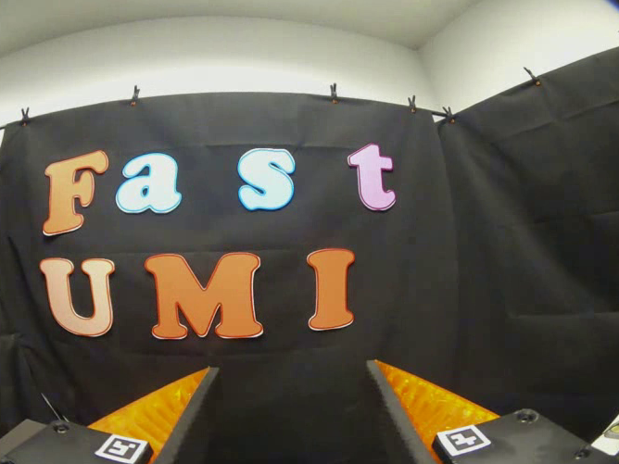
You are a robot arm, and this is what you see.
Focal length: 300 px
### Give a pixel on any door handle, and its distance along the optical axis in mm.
not in view

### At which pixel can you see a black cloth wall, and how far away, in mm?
(524,256), 921 mm

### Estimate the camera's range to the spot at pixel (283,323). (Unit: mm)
957

